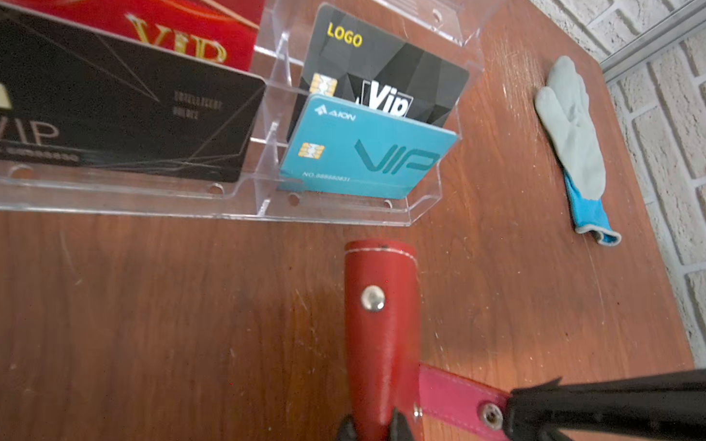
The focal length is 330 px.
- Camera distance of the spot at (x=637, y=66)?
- 22.9 in
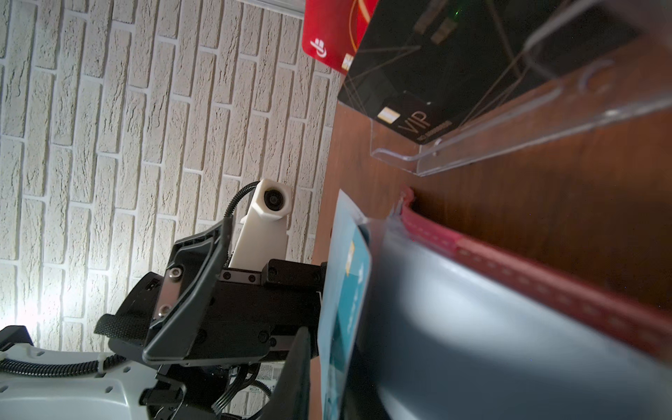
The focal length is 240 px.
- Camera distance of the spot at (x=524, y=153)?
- 2.9 in
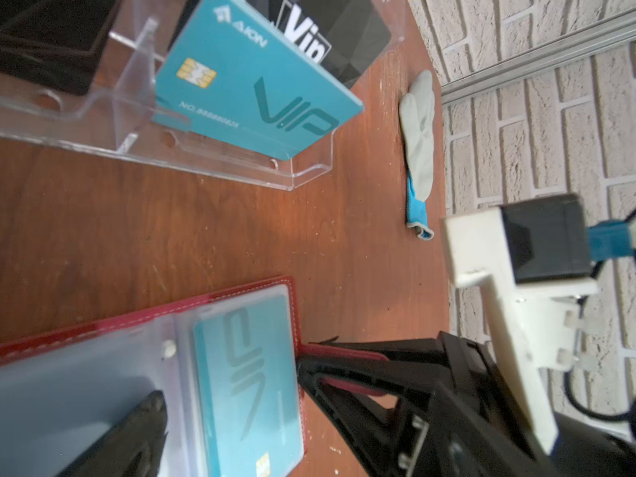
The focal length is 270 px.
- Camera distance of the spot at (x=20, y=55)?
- 2.6 in
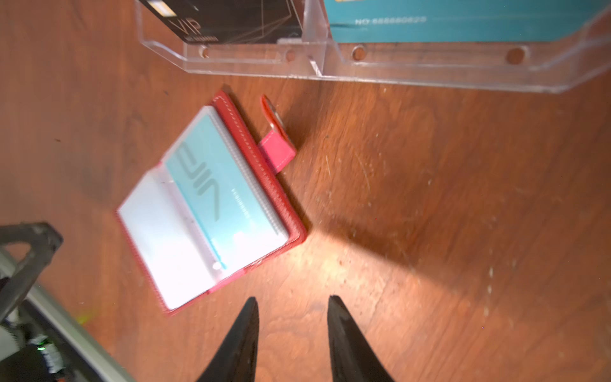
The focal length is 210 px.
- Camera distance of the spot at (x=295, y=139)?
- 4.9 in
